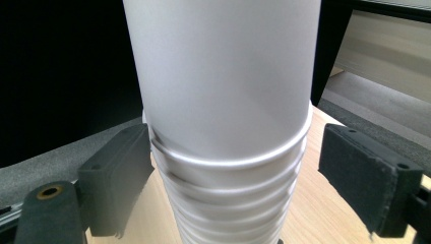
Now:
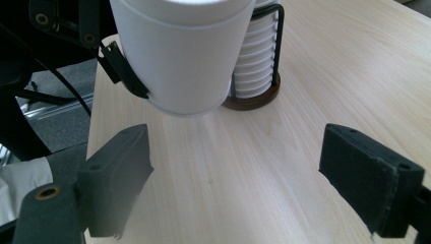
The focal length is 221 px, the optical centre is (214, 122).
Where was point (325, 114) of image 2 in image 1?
out of view
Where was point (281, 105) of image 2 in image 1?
out of view
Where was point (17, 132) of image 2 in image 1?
out of view
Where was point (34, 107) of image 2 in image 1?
out of view
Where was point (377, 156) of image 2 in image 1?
on the gripper
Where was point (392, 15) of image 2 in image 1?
hidden
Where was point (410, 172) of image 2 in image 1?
on the gripper
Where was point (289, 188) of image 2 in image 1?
out of view
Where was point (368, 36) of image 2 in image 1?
hidden
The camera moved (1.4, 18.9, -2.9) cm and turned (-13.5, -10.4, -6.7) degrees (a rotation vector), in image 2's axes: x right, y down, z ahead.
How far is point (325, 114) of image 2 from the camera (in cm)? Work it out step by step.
Same point in image 1: out of view, so can't triangulate
Estimated depth ≈ 28.6 cm
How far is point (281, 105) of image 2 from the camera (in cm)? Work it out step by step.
Same point in image 1: out of view, so can't triangulate
Estimated depth ≈ 30.5 cm
